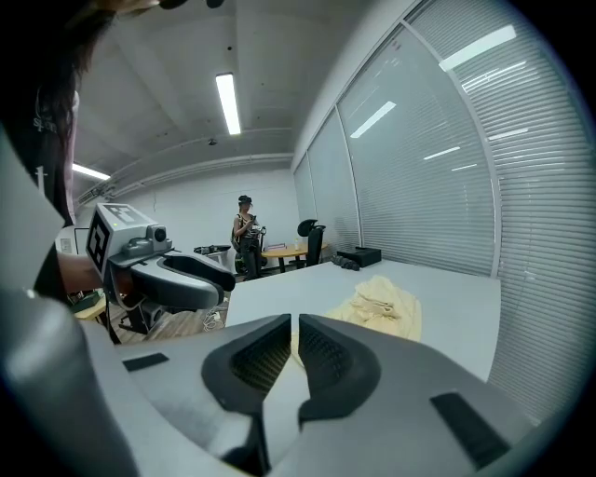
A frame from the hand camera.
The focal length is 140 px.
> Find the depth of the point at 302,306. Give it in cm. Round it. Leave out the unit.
51
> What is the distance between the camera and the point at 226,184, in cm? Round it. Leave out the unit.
310
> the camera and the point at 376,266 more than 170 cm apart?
No
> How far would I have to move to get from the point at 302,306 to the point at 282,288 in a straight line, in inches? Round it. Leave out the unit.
9
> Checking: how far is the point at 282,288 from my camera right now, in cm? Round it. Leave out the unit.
71
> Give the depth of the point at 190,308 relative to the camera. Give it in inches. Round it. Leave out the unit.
4
